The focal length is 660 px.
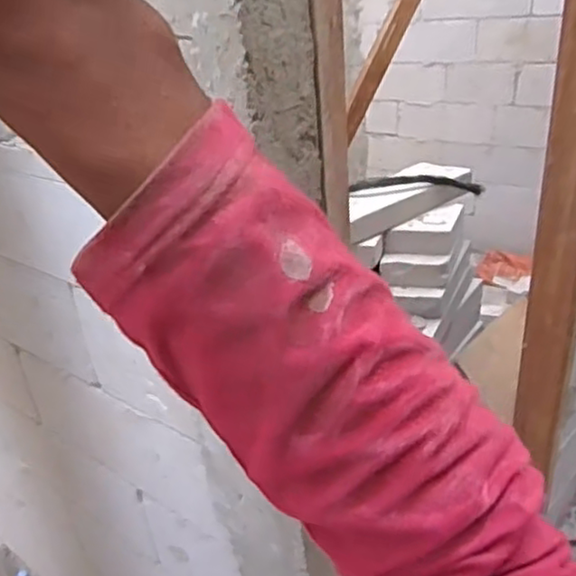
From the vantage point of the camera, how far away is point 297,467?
22.7 cm

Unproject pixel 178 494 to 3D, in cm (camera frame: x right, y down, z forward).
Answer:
(-18.7, 35.2, 106.8)

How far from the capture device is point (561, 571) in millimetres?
239

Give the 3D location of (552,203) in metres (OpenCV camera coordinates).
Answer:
(0.529, -0.160, 1.403)

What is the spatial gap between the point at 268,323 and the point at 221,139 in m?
0.06

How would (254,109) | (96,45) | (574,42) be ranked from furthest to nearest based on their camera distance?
(574,42), (254,109), (96,45)

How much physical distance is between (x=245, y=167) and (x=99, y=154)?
0.139ft

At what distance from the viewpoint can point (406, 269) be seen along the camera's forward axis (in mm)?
2001

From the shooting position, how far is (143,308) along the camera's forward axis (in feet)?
0.70

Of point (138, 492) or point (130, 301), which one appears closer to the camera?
point (130, 301)

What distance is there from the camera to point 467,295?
7.525 ft

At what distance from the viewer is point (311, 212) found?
0.23 m

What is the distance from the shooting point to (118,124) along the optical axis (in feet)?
0.61

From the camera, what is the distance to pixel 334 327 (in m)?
0.21

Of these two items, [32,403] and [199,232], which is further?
[32,403]

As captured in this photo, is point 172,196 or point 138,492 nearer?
point 172,196

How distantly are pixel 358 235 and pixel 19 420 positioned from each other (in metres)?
1.06

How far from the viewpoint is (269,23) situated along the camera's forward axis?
0.60 meters

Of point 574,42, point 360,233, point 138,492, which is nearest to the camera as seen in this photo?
point 138,492

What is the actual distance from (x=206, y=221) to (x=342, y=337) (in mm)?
57

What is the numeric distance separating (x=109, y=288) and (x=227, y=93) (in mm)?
440

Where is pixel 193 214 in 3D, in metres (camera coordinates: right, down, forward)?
(-0.028, -0.020, 0.193)

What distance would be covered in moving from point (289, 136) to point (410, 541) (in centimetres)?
47.3
